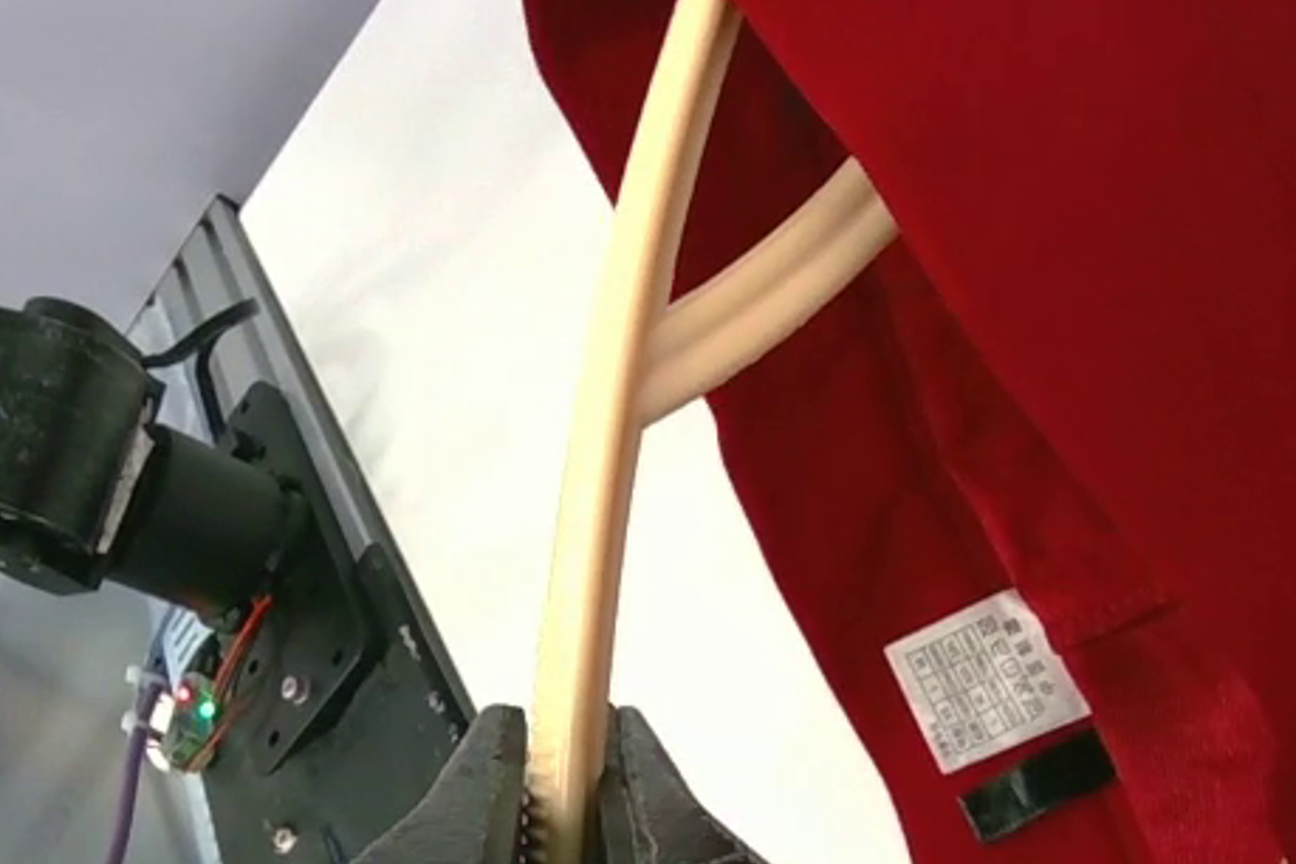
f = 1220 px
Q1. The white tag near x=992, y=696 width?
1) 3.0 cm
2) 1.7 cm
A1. 1

